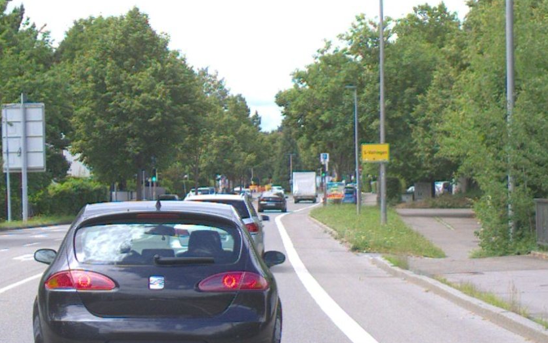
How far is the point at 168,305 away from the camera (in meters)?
14.5

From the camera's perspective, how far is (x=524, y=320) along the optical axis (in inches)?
957

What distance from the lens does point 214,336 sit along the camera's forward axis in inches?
570

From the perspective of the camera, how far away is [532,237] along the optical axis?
4574 cm

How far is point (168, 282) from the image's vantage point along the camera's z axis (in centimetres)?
1455

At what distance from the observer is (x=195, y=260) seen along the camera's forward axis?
1555 cm

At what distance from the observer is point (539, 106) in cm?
4557

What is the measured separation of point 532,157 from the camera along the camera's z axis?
4307cm
